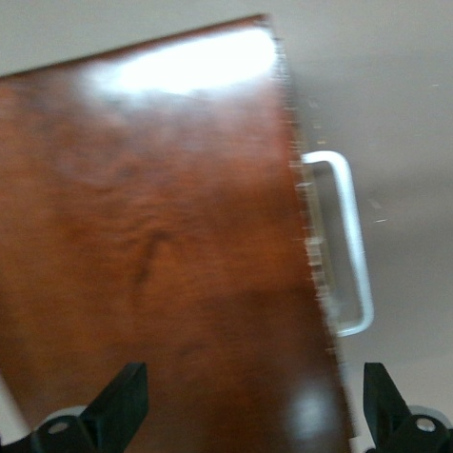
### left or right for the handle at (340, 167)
right

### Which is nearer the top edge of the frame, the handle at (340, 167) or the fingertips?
The handle at (340, 167).

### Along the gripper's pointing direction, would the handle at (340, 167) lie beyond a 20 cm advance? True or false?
True.

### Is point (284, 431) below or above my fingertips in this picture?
Below.

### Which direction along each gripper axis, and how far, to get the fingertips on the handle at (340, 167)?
8.4 cm right / 11.6 cm up / 29.4 cm forward.

